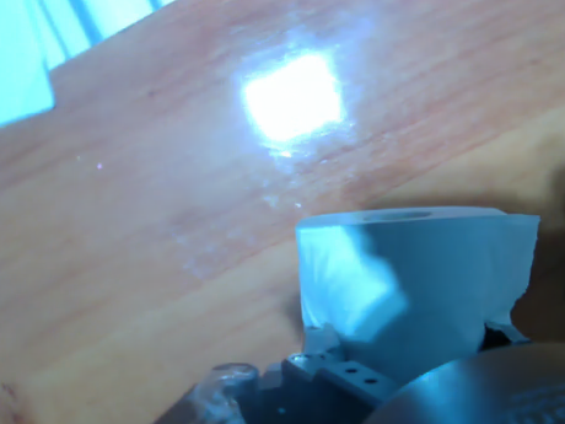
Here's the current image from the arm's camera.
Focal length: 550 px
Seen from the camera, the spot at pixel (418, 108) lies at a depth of thirty-four centimetres.
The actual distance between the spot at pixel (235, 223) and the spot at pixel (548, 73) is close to twenty-one centimetres.
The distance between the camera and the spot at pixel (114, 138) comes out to thirty-six centimetres.
